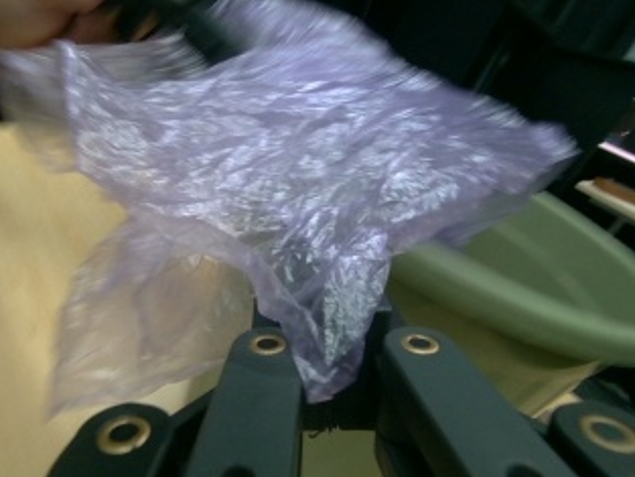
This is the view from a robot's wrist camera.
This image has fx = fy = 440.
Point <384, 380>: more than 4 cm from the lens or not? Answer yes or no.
yes
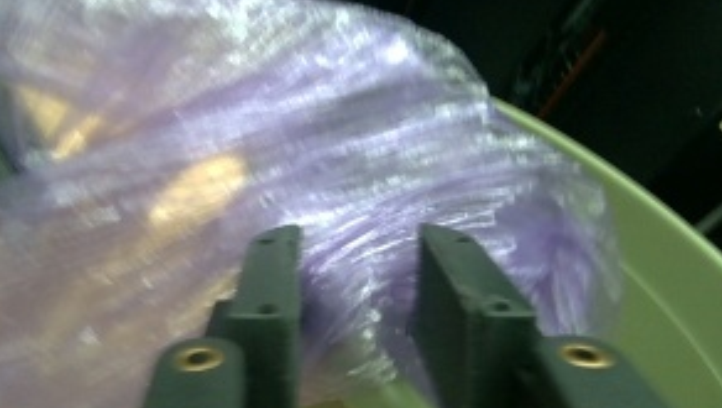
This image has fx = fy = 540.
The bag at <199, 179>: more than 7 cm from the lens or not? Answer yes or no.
yes
